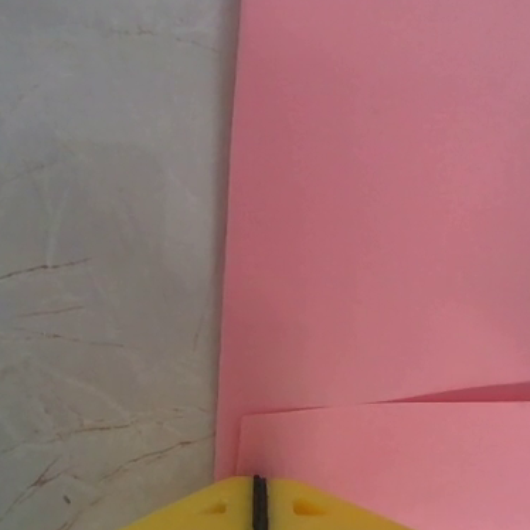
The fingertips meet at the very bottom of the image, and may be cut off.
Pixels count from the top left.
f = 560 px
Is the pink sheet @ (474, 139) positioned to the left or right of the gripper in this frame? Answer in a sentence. The side of the gripper that the pink sheet @ (474, 139) is on is the right.
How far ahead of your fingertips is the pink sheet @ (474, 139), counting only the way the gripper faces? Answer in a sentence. Depth-wise, along the approach, the pink sheet @ (474, 139) lies in front of the fingers by 1.3in.
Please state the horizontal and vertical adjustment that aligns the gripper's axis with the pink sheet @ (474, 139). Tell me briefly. Move 1.5in to the right and 2.2in up.
